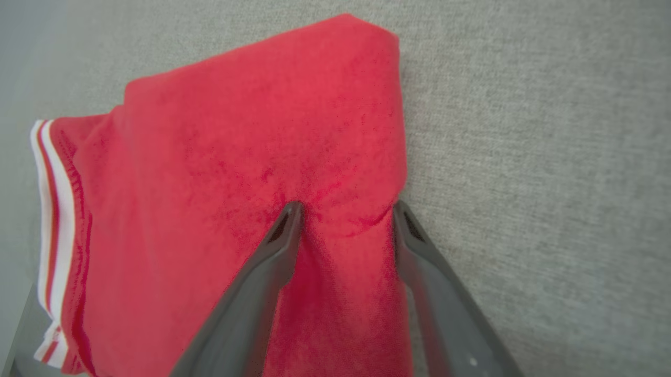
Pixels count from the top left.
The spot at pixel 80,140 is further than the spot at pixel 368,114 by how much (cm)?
The spot at pixel 80,140 is farther by 5.3cm.

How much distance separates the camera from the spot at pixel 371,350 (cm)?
Close to 9.4cm.

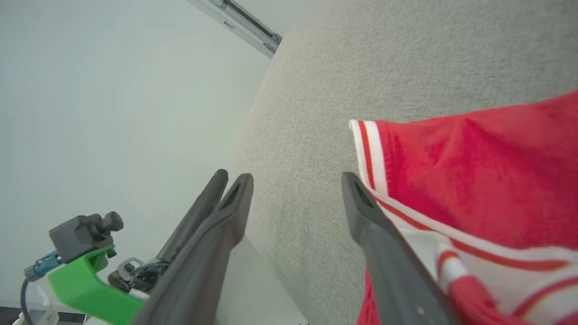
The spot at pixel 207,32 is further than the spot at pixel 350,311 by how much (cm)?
The spot at pixel 207,32 is farther by 71.0cm.

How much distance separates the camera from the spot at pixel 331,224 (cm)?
Close to 19.1cm.

